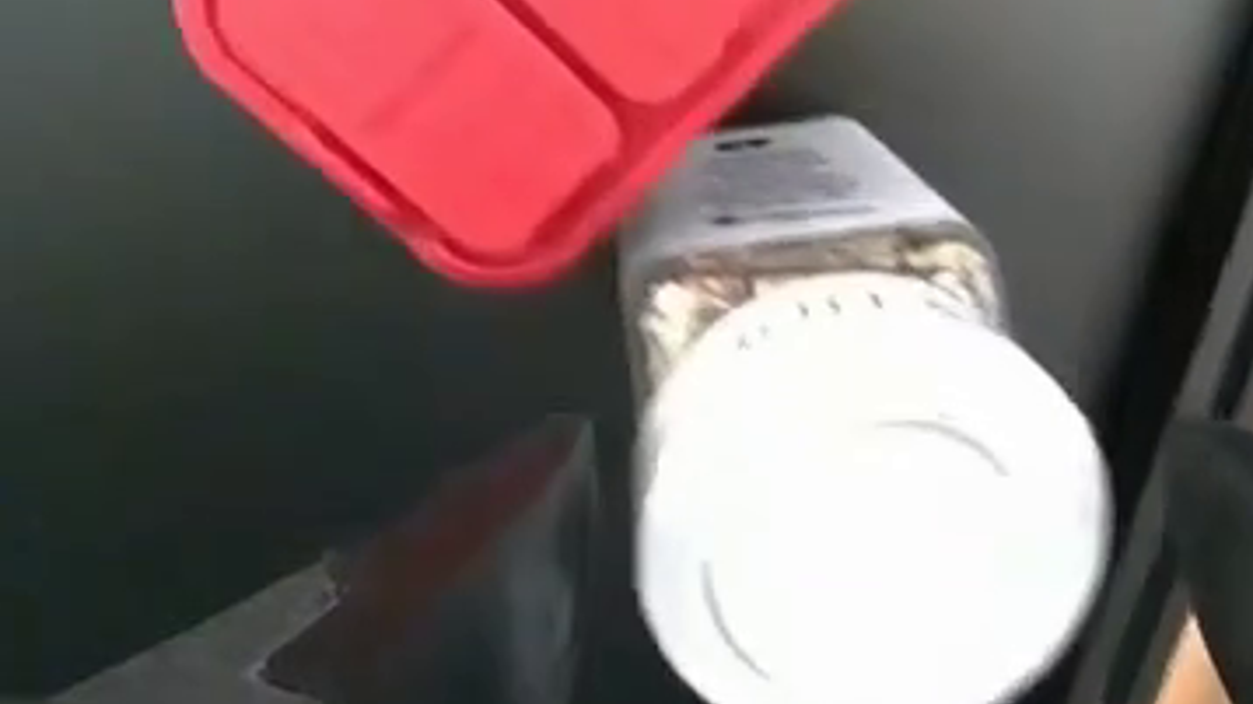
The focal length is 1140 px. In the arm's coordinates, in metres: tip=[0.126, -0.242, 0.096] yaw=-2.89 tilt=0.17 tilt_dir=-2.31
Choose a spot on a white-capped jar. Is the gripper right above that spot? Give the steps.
White-capped jar: at (869, 506)
Where the gripper would land: (895, 466)
Error right in the picture ≈ -0.005 m
Error up in the picture ≈ 0.001 m
Picture right, in the arm's axes = (cos(yaw), sin(yaw)) = (cos(-2.89), sin(-2.89)) = (-0.969, -0.249)
Picture up, in the arm's axes = (-sin(yaw), cos(yaw)) = (0.249, -0.969)
Move = error right × picture right + error up × picture up = -0.005 × (-0.969, -0.249) + 0.001 × (0.249, -0.969) = (0.005, 0.000) m
Target = tip + move = (0.126, -0.242) + (0.005, 0.000) = (0.131, -0.242) m
Distance to move = √(0.005² + 0.000²) = 0.005 m
Lined up (within 0.02 m)? 0.005 < 0.02, so yes
